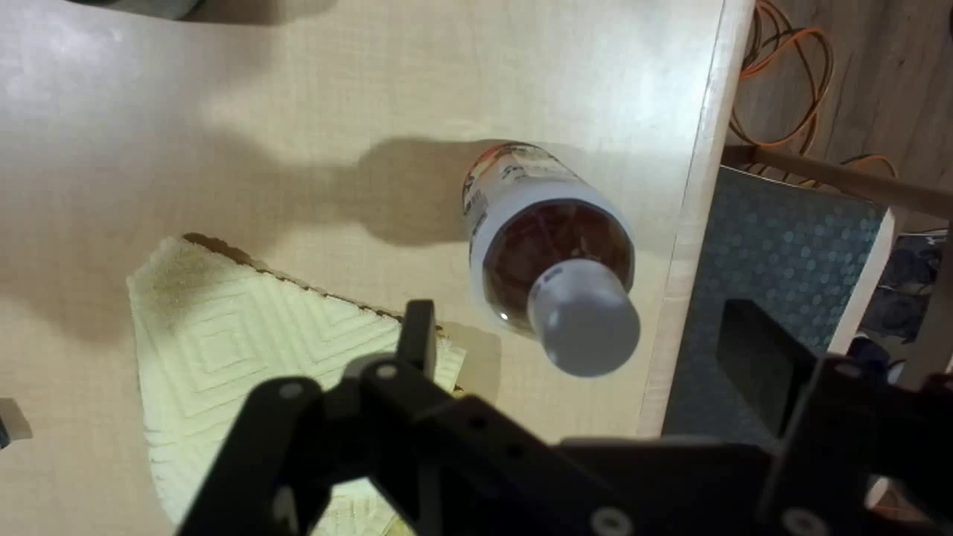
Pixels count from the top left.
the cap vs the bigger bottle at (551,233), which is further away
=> When the cap and the bigger bottle at (551,233) are compared by camera distance, the farther is the bigger bottle.
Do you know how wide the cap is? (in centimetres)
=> The real-world width of the cap is close to 3 centimeters.
